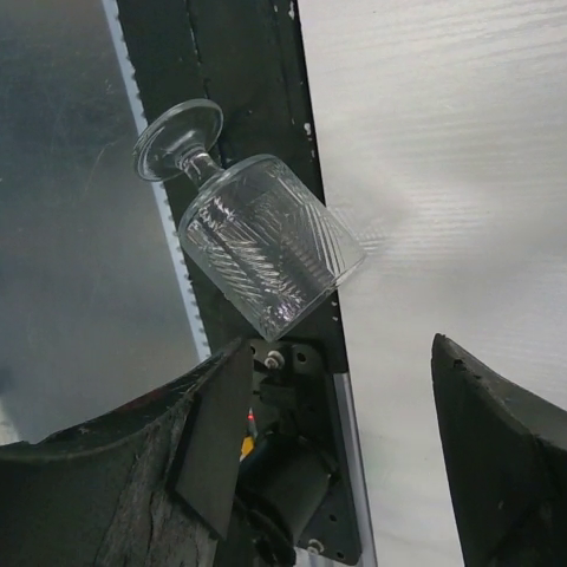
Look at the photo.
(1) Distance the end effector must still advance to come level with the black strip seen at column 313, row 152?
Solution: Roughly 13.4 cm.
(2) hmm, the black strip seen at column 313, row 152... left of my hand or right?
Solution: Left.
